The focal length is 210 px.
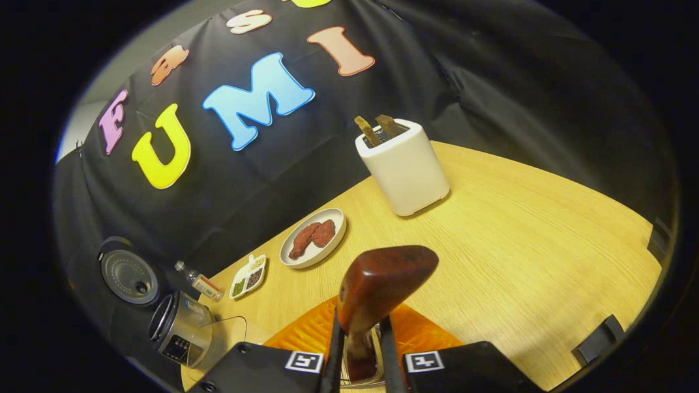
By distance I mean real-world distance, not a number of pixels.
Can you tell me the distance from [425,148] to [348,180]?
49.7 centimetres

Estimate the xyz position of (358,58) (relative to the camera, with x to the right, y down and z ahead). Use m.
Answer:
(0.022, -0.622, 0.661)

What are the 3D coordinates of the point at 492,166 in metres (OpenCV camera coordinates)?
(0.297, -0.077, 0.363)

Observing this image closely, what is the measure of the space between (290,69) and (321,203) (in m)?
0.610

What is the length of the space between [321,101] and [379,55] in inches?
13.36

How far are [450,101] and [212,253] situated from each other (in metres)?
1.301

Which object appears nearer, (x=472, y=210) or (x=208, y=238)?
(x=472, y=210)

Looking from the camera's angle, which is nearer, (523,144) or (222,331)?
(222,331)

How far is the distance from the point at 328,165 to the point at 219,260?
694 millimetres

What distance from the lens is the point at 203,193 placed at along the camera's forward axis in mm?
704

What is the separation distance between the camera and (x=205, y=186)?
698 millimetres

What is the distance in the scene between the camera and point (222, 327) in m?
0.380

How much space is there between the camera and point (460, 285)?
208 millimetres

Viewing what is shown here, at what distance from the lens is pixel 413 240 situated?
0.333m

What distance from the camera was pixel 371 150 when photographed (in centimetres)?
32.6

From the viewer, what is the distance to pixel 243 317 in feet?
1.257

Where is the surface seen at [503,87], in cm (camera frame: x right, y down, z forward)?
(54.0, -46.4, 50.3)

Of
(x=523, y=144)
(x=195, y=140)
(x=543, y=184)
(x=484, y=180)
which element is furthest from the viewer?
(x=195, y=140)

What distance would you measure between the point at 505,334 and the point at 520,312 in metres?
0.030

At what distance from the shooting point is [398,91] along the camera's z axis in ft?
2.391

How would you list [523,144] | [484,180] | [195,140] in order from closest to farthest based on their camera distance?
1. [484,180]
2. [523,144]
3. [195,140]

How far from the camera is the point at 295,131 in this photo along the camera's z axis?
2.337 ft
